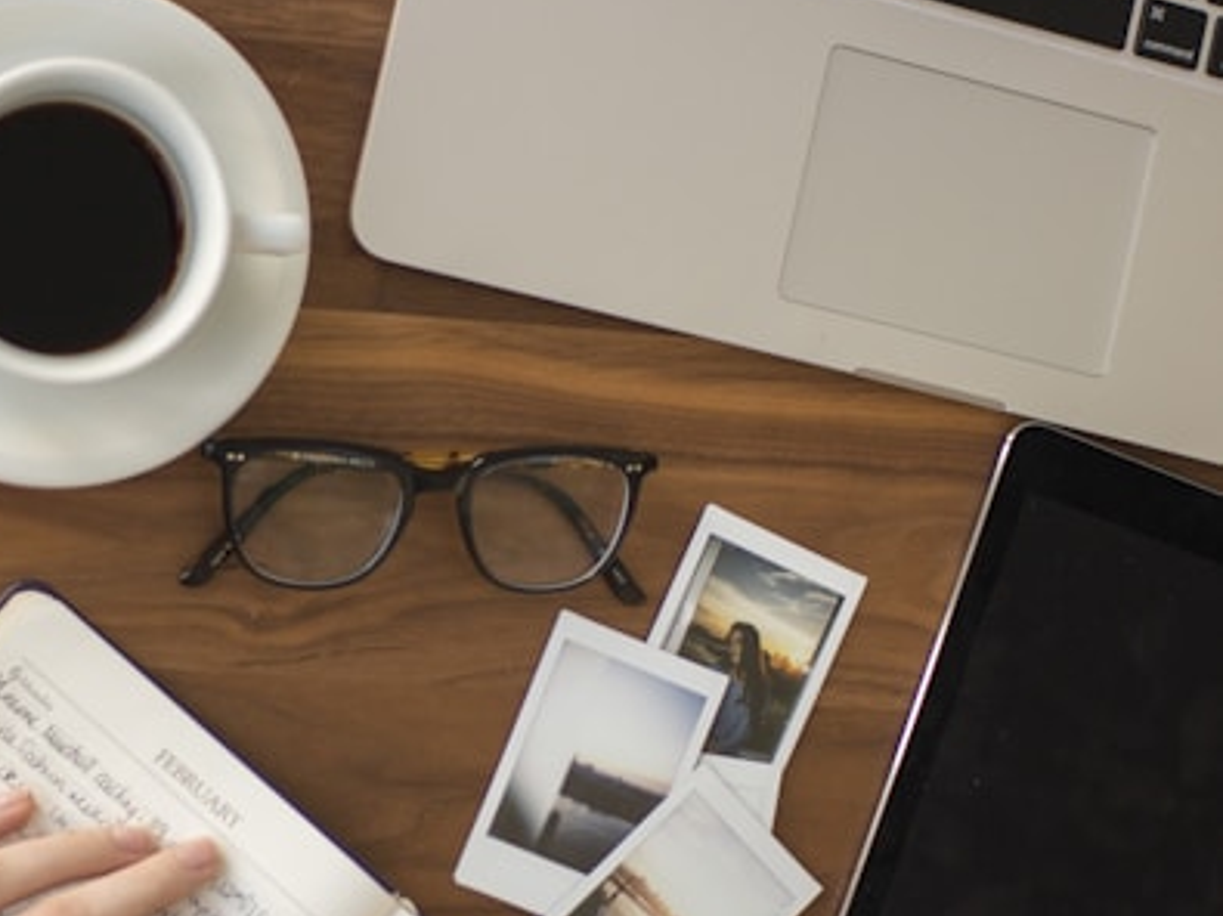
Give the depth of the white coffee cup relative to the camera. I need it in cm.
82.0
